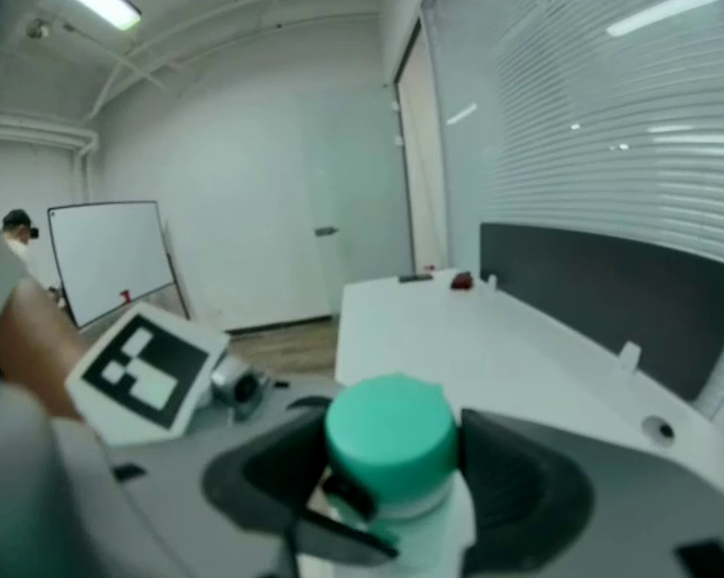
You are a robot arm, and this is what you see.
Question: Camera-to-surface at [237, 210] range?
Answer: 2.22 meters

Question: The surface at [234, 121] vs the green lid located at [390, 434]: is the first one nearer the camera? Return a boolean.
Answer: false

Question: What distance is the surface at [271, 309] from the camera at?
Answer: 2.53 meters

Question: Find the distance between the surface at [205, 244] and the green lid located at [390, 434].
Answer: 2.92 meters

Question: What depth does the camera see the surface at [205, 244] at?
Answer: 2.31 meters

